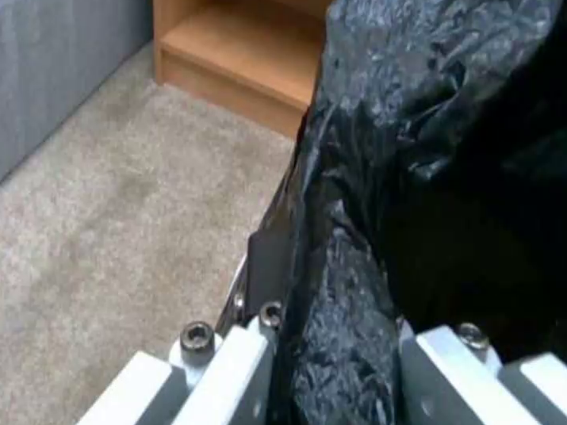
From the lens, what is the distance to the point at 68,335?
1.361 feet

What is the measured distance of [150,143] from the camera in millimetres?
619

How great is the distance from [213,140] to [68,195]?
0.23 meters

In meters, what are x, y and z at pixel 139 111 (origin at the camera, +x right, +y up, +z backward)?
(-0.248, 0.131, -0.659)

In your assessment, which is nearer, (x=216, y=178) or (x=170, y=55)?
(x=216, y=178)

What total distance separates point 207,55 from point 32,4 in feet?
0.89

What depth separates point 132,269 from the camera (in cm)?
48.1

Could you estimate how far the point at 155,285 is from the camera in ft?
1.56

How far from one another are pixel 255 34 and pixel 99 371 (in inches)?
21.73

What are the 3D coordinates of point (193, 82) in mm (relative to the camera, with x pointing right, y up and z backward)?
(-166, 179, -705)

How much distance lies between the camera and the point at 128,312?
0.45 metres

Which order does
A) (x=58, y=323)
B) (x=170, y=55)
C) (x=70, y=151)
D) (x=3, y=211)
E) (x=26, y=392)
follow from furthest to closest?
(x=170, y=55) → (x=70, y=151) → (x=3, y=211) → (x=58, y=323) → (x=26, y=392)

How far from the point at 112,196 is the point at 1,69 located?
0.569 ft

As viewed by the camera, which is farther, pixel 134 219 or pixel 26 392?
pixel 134 219

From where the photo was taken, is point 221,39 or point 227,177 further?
point 221,39

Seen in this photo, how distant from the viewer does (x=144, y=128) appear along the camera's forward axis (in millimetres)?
636

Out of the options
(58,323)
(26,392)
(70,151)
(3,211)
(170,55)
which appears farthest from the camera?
(170,55)

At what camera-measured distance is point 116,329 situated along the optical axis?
17.00 inches

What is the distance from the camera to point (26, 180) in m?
0.52

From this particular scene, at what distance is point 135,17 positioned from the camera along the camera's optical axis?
713mm

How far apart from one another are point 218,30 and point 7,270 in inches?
18.89

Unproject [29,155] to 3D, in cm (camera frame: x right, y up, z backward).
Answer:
(-36.7, 6.2, -54.4)

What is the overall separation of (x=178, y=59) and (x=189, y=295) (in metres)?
0.36
